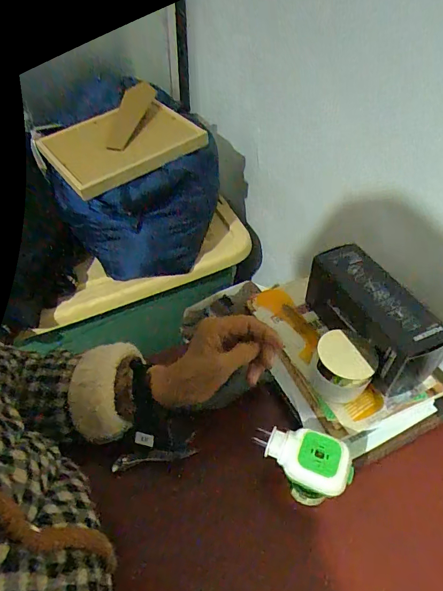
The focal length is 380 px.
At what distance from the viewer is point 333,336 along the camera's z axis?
1.427 ft

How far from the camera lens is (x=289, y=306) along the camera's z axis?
1.754 ft

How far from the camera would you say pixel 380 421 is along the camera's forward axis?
0.431 m

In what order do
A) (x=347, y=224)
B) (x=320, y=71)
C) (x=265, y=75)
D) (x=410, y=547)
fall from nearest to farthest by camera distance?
(x=410, y=547), (x=320, y=71), (x=265, y=75), (x=347, y=224)

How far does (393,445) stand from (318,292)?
0.197 meters

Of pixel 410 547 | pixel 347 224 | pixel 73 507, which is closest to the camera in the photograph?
pixel 73 507

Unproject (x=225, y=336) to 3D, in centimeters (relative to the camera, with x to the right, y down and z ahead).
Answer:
(0.4, 4.3, 39.9)

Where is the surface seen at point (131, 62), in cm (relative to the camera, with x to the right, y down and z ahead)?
(-33.4, -86.1, 140.7)

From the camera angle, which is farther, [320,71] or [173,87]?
[173,87]

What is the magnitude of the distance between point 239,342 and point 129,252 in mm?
481

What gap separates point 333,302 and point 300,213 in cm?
55.6

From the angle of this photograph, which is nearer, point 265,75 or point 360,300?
point 360,300

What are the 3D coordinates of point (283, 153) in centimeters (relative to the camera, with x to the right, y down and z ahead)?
(14.0, -32.2, 86.0)

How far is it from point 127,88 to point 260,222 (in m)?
0.470

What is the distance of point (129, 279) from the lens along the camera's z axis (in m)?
0.838

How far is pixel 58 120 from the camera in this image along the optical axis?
37.07 inches

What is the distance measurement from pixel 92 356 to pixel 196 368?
0.389ft

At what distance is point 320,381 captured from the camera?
1.492 feet

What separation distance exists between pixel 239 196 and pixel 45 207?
0.491m

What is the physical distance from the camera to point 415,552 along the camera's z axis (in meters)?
0.387

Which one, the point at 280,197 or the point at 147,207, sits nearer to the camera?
the point at 147,207

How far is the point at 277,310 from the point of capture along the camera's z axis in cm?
53.5

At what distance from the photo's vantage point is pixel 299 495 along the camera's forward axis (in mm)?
396
